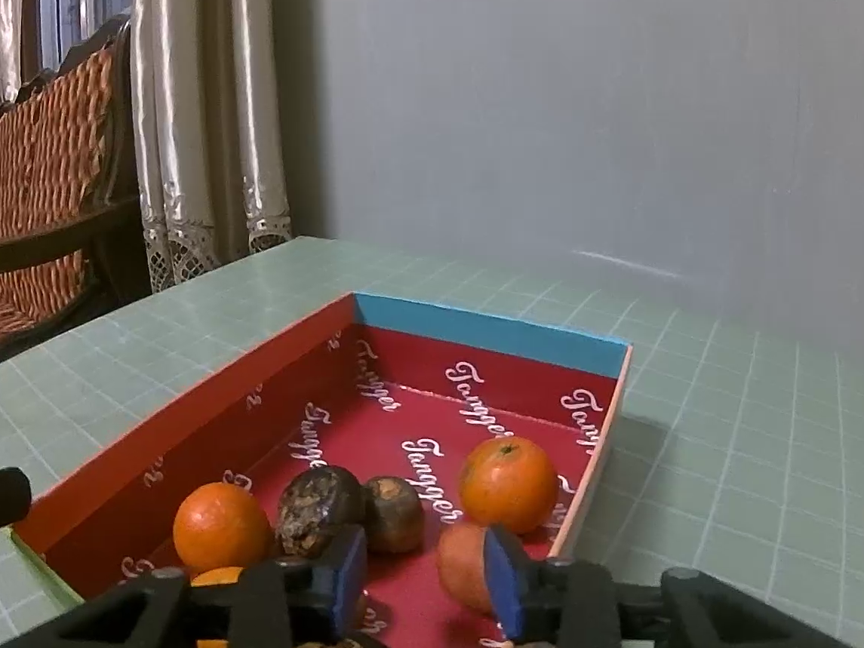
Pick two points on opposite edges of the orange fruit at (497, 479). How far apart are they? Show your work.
Real size ≈ 4.2 cm
Edges: (461, 471), (558, 495)
Size in the image = √((558 - 461)² + (495 - 471)²) = 100 px
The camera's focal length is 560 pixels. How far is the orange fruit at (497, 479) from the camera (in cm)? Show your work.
Distance = focal length × real size / size in the image = 560 × 4.2 / 100 = 23.5 cm
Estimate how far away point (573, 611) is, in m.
0.077
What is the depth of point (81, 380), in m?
0.367
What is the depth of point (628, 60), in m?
0.425
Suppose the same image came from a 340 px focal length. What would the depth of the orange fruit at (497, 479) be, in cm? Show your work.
Distance = focal length × real size / size in the image = 340 × 4.2 / 100 = 14.3 cm
